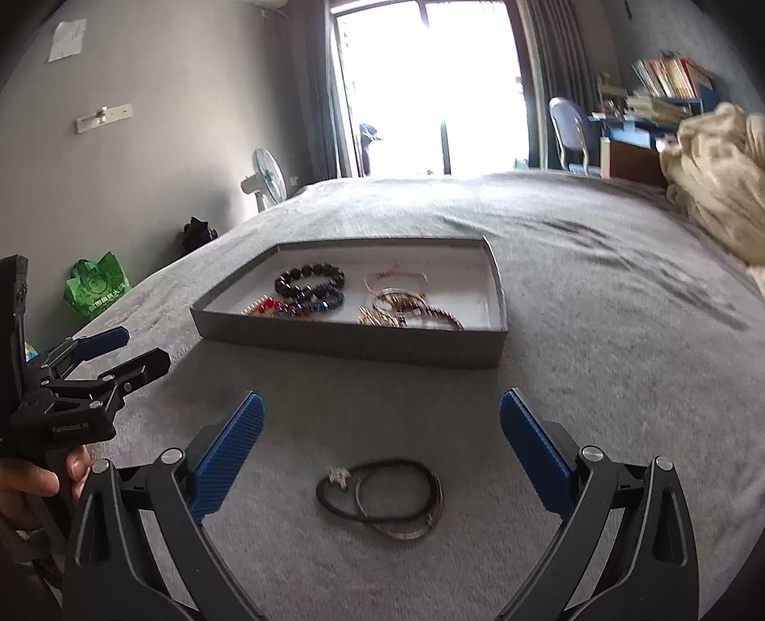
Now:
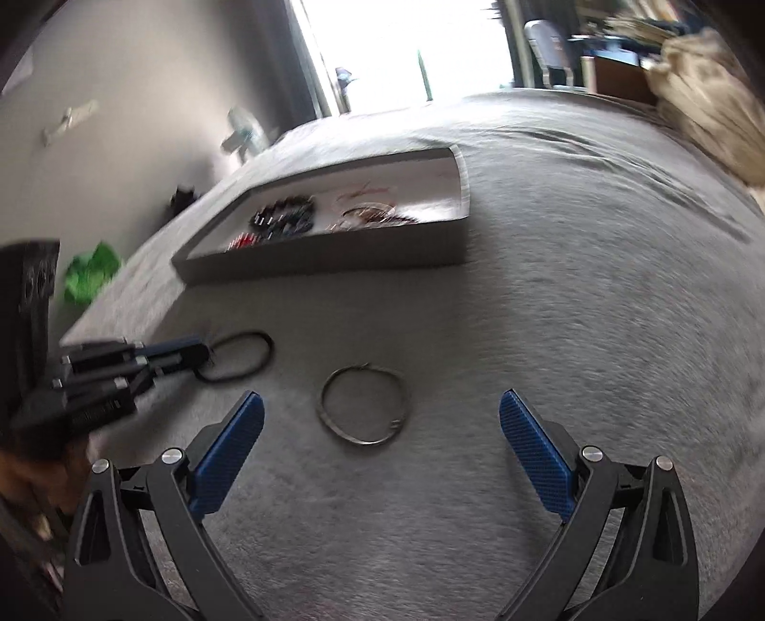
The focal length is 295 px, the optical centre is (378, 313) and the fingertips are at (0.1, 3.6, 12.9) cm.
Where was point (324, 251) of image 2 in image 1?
[361, 340]
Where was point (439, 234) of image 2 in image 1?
[478, 341]
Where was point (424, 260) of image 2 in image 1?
[459, 362]
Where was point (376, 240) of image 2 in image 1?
[415, 340]
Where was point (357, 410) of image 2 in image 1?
[393, 505]
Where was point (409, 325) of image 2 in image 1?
[443, 427]
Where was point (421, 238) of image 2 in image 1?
[460, 343]
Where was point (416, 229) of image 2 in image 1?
[457, 335]
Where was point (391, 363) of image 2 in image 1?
[426, 461]
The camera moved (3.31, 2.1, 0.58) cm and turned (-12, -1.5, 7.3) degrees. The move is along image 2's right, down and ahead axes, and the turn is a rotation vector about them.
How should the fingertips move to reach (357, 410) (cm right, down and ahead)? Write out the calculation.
In image 1: (393, 505)
Lens distortion: too large to triangulate
Depth ≈ 13.5 cm
Right of the camera ≈ -1.0 cm
Down from the camera ≈ 4.7 cm
Offset = (right, down, depth) - fingertips = (-1.0, 4.7, 13.5) - (0.1, 3.6, 12.9) = (-1.1, 1.1, 0.6) cm
Would the fingertips close on that exact spot? maybe
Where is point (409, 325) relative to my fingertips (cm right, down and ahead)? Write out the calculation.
In image 1: (443, 427)
Lens distortion: too large to triangulate
Depth ≈ 16.6 cm
Right of the camera = (x - centre x) · depth / focal length = (409 - 378) · 16.6 / 295 = 1.7 cm
Down from the camera = (y - centre y) · depth / focal length = (325 - 313) · 16.6 / 295 = 0.7 cm
Offset = (right, down, depth) - fingertips = (1.7, 0.7, 16.6) - (0.1, 3.6, 12.9) = (1.6, -2.9, 3.7) cm
Would the fingertips close on that exact spot? no
